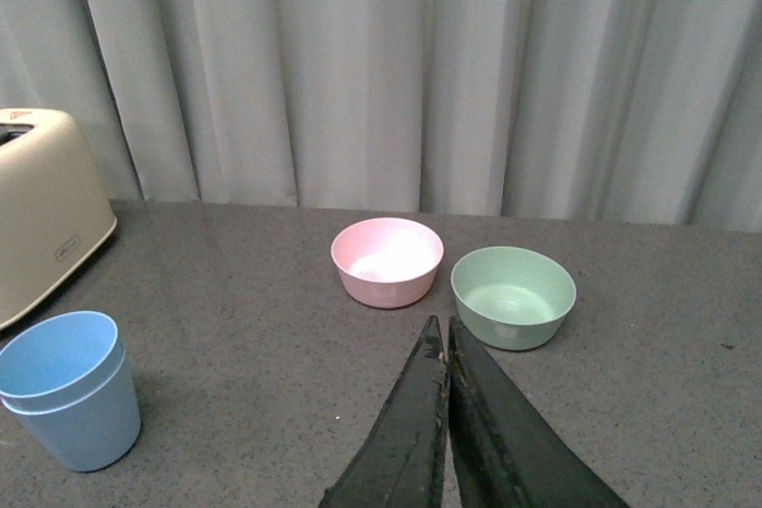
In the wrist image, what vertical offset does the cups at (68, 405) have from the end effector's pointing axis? Down 19.7 centimetres.
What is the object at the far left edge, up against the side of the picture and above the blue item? A cream-coloured toaster
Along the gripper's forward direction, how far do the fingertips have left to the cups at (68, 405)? 14.0 centimetres.
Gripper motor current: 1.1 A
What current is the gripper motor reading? The gripper motor current is reading 1.1 A.
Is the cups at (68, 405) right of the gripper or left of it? Left.
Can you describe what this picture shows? A robot gripper reaches over a grey speckled surface holding a pink bowl, a green bowl, light blue cups and a cream toaster, with a pale curtain behind.
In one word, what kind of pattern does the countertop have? Speckled
